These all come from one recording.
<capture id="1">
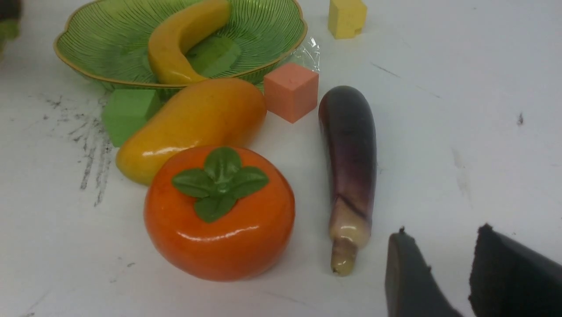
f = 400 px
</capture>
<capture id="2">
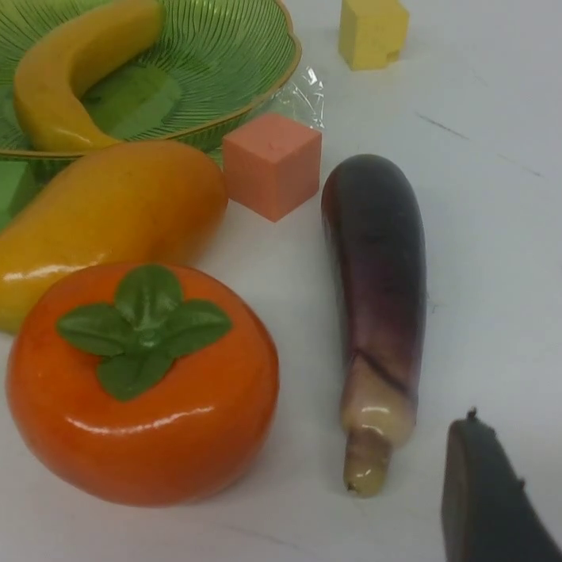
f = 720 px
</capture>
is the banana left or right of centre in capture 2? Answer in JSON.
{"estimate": "left"}
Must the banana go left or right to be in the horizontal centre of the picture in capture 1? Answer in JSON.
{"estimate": "right"}
